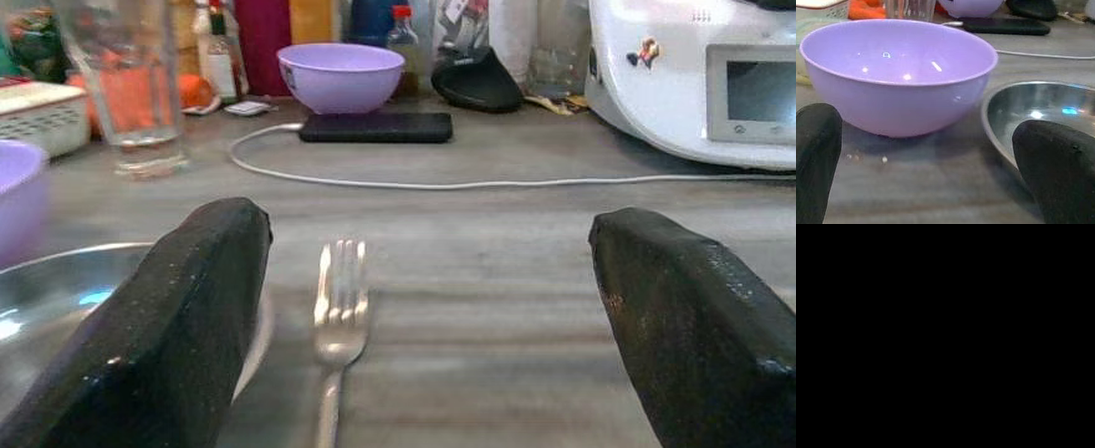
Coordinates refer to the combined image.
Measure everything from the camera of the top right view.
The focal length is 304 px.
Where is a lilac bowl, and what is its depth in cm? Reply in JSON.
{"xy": [899, 72], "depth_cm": 27.1}
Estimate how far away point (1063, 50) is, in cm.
45.6
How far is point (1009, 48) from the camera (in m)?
0.444
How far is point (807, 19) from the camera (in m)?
0.330
